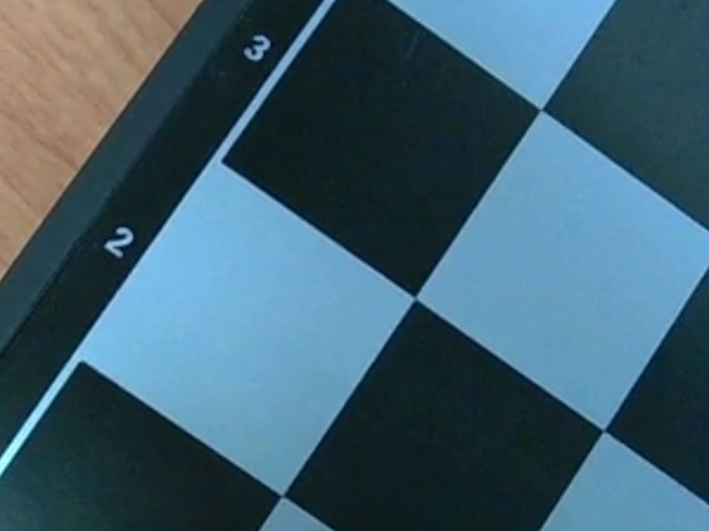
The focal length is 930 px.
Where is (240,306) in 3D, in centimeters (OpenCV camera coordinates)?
(-1.5, 0.5, 12.1)

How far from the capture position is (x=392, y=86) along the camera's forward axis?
12.8cm

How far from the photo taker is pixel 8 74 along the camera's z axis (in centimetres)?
13.5

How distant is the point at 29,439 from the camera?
0.372 feet

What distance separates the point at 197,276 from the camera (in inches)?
4.73

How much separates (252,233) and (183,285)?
0.011m

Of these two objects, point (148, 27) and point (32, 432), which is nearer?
point (32, 432)

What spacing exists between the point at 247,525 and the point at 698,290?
0.070 metres

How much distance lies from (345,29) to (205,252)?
0.117 feet

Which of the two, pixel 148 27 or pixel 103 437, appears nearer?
pixel 103 437

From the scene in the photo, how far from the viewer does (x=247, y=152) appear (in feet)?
0.406

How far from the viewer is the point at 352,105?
12.7 cm

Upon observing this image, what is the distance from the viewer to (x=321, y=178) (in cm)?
12.5

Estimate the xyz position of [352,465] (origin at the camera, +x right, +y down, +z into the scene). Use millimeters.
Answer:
(0, 26, 120)

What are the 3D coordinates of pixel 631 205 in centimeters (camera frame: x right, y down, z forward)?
(3.8, -0.8, 13.2)

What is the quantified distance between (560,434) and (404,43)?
57mm

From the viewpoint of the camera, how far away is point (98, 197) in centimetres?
12.0

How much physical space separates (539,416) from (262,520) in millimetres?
40

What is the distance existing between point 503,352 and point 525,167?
0.025 m

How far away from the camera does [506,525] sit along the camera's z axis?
12.3 centimetres

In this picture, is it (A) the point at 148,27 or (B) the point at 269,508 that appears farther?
(A) the point at 148,27
